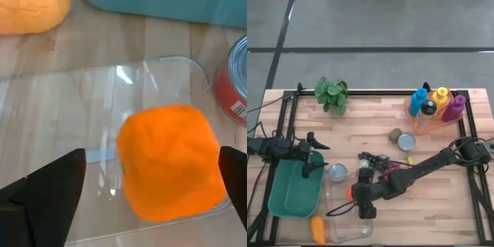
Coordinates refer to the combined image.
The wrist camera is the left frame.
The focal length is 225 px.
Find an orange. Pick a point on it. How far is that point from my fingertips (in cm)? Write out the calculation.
Where the fingertips would meet: pixel (158, 160), depth ≈ 10.9 cm
Orange: pixel (171, 161), depth ≈ 12.9 cm
Forward = object depth − fingertip depth = 12.9 − 10.9 = 2.0 cm
Right of the fingertips ≈ 1.0 cm
Down from the fingertips ≈ 0.4 cm
Total distance = √(forward² + right² + down²) = √(2.0² + 1.0² + 0.4²) = 2.3 cm
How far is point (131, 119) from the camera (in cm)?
14.1
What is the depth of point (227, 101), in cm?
19.4
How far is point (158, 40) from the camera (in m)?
0.228
